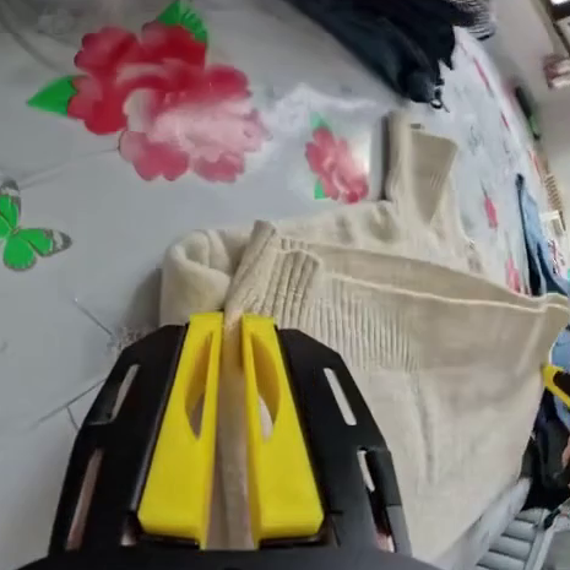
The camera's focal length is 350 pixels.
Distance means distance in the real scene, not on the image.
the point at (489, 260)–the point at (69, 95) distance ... 90.7 cm
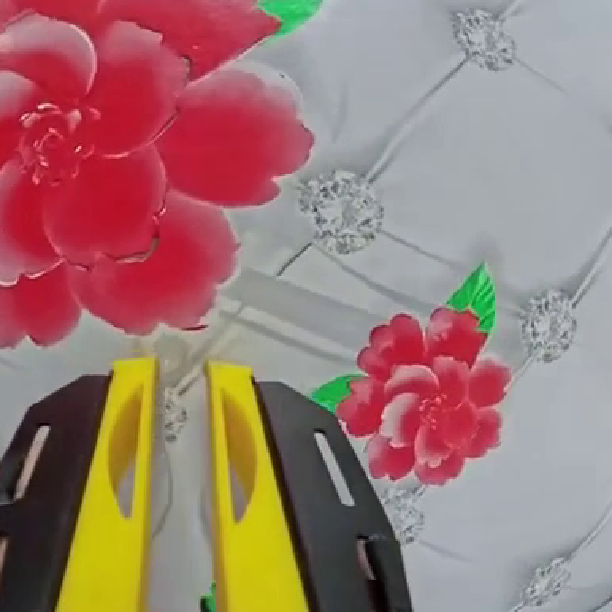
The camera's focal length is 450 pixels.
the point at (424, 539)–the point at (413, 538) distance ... 1.0 cm
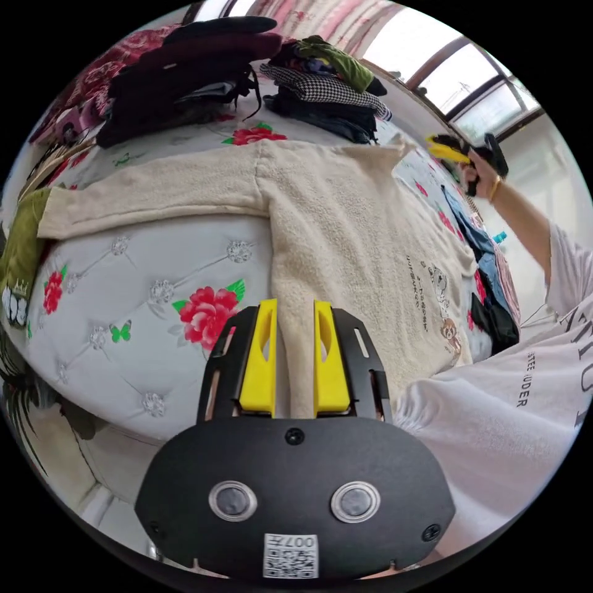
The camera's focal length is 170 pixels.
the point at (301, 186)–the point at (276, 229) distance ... 15.8 cm
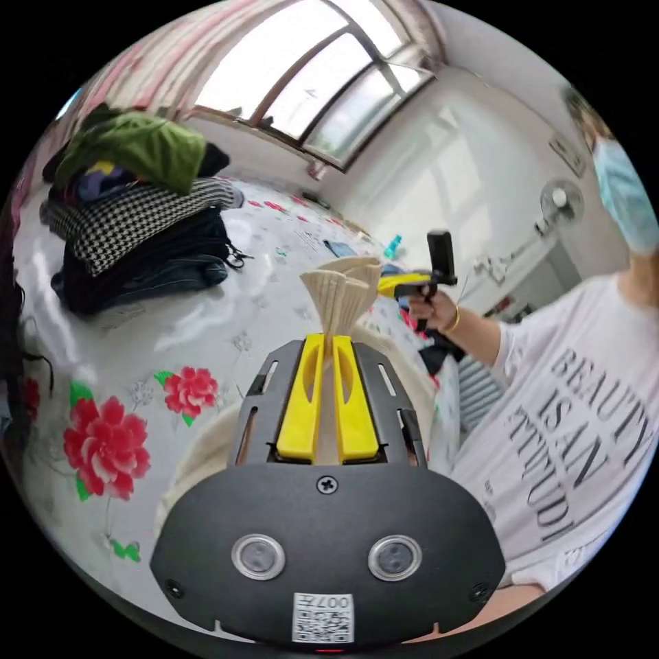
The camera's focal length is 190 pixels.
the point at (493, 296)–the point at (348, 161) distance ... 187.0 cm
